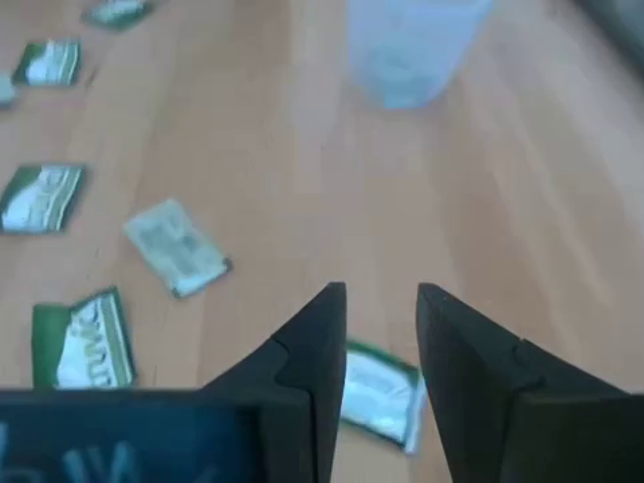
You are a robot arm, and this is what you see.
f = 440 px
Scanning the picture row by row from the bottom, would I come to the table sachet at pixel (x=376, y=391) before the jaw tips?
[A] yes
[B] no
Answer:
A
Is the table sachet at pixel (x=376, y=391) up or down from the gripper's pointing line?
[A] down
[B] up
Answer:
A
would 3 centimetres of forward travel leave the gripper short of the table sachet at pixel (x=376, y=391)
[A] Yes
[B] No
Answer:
A
